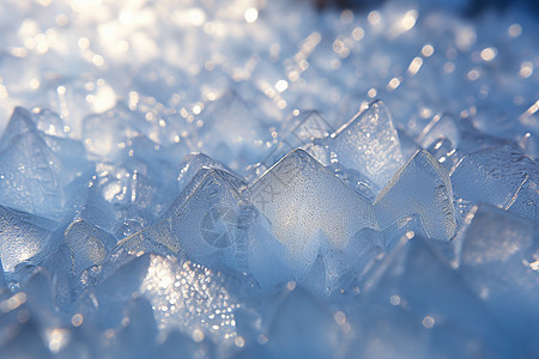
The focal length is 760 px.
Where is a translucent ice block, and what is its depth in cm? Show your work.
Pixel: (309, 204)
Endpoints: (255, 182), (376, 227)
Size in the image = √((376 - 255)² + (227 - 182)²) = 129 px
Actual size ≈ 2.5 cm
Depth = focal length × actual size / size in the image = 760 × 2.5 / 129 = 14.7 cm
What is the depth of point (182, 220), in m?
0.147
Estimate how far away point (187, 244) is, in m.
0.147
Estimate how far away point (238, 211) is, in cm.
14.7
